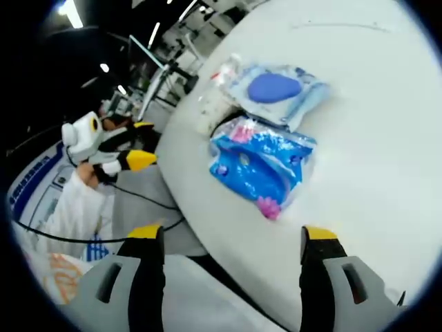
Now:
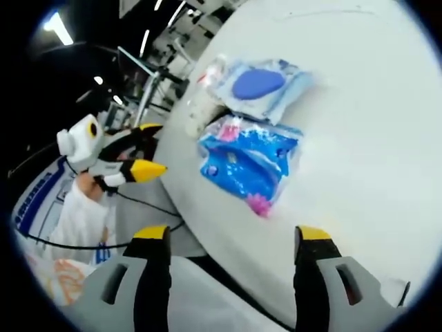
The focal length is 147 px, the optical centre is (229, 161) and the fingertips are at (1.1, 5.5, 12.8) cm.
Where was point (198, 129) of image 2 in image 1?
[209, 127]
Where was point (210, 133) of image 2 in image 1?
[224, 132]
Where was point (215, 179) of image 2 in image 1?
[224, 179]
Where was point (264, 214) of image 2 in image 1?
[274, 218]
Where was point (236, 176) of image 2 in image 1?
[247, 178]
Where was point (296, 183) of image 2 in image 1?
[309, 190]
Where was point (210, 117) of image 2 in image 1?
[222, 117]
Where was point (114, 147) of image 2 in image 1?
[113, 141]
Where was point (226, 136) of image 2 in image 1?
[239, 137]
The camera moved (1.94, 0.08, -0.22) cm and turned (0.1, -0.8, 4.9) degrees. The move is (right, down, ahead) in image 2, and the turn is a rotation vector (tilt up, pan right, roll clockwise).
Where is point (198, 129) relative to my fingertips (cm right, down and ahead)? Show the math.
Match in image 1: (209, 127)
Lens distortion: small
Without the rotation = (209, 127) rotated by (-0.1, 0.8, -4.9) degrees = (208, 129)
Shift in x = 208 - 198 = 10 px
Pixels from centre = 208 - 229 = -21 px
Depth = (focal length * move right - pixels from centre * move ahead) / shift = (147 * 1.94 - (-21) * (-0.22)) / 10 = (285.18 - 4.62) / 10 = 280.56 / 10 = 28.1 cm
Right of the camera: about -6.1 cm
Down from the camera: about -6.3 cm
Offset = (right, down, depth) - fingertips = (-6.1, -6.3, 28.1) - (1.1, 5.5, 12.8) = (-7.2, -11.8, 15.3) cm
Would the fingertips close on that exact spot? no
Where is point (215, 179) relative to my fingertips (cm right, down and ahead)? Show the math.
Match in image 1: (224, 179)
Lens distortion: small
Without the rotation = (224, 179) rotated by (-0.1, 0.8, -4.9) degrees = (228, 180)
Shift in x = 228 - 215 = 13 px
Pixels from centre = 228 - 229 = -1 px
Depth = (focal length * move right - pixels from centre * move ahead) / shift = (147 * 1.94 - (-1) * (-0.22)) / 13 = (285.18 - 0.22) / 13 = 284.96 / 13 = 21.9 cm
Right of the camera = (x - centre x) * depth / focal length = (215 - 229) * 21.9 / 147 = -2.1 cm
Down from the camera = (y - centre y) * depth / focal length = (179 - 161) * 21.9 / 147 = 2.7 cm
Offset = (right, down, depth) - fingertips = (-2.1, 2.7, 21.9) - (1.1, 5.5, 12.8) = (-3.2, -2.8, 9.1) cm
Would the fingertips close on that exact spot? no
